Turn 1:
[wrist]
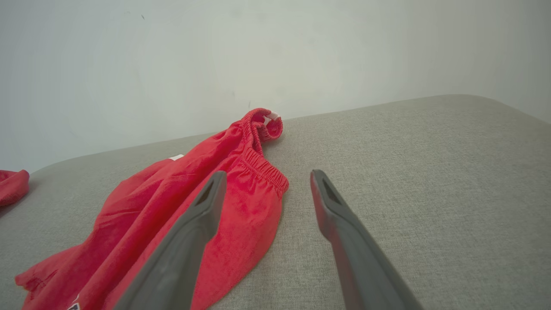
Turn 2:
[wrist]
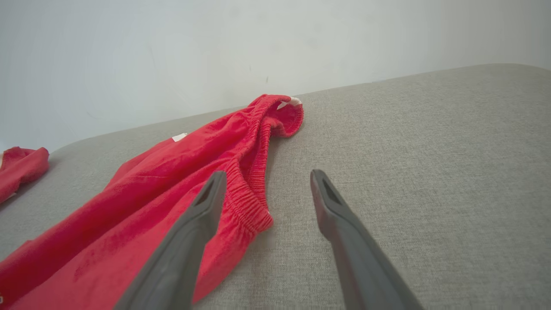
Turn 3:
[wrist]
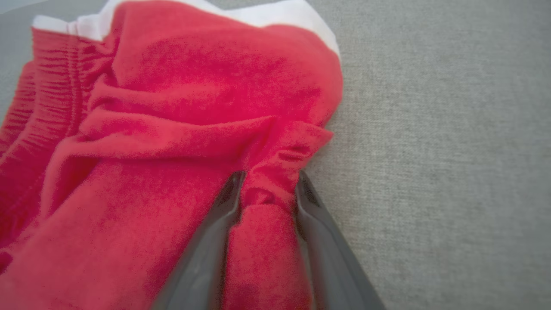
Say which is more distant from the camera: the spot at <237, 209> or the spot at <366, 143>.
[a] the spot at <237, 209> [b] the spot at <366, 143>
[b]
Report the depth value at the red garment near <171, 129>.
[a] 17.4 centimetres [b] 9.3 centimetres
[b]
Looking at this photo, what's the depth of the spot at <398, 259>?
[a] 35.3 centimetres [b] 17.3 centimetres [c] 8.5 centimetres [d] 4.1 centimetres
[c]
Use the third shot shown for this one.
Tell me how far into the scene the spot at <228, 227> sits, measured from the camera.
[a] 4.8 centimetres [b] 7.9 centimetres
[b]
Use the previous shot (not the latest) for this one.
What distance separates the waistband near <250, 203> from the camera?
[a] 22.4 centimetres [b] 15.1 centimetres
[b]
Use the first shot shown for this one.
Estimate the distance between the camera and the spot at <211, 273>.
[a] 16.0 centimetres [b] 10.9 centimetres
[a]
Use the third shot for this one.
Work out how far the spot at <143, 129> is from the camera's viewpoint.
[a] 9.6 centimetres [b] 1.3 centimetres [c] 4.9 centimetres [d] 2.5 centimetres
[a]
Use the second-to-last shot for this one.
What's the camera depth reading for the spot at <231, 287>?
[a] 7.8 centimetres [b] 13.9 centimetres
[b]
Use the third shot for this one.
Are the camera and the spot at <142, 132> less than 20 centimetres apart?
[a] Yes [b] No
[a]
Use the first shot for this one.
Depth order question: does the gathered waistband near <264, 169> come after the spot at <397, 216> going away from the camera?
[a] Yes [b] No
[a]
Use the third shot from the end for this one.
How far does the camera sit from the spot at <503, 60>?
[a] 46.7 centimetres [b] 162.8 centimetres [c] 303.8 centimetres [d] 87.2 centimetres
[a]
